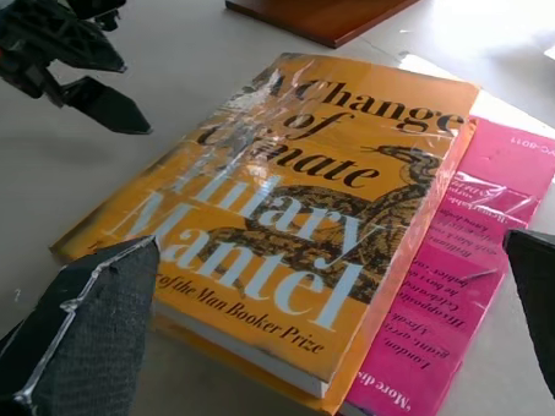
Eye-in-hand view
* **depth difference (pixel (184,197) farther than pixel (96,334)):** 17.7 centimeters
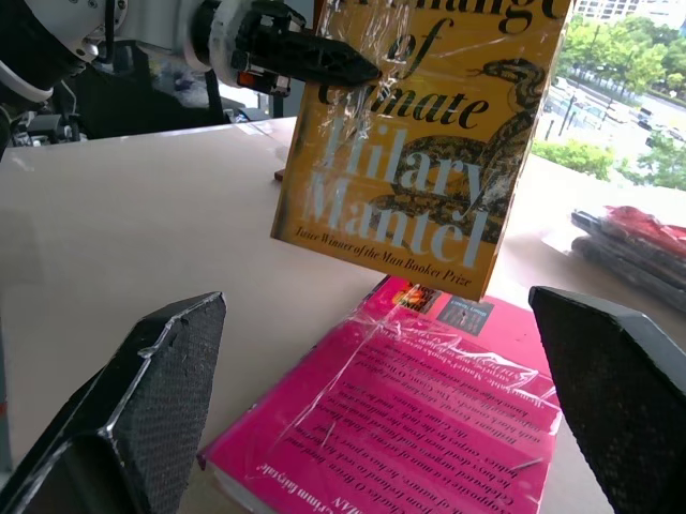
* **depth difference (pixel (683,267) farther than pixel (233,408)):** 9.6 centimeters
